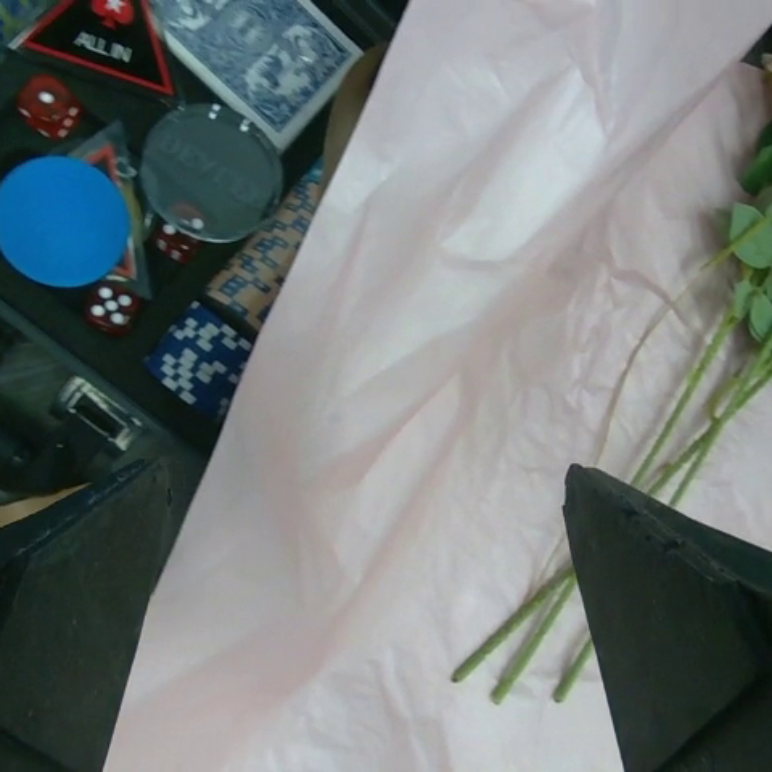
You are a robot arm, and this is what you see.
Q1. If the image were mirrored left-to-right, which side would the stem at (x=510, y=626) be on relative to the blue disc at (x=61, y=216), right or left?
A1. left

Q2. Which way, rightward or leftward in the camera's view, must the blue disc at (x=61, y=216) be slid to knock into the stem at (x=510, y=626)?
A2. rightward

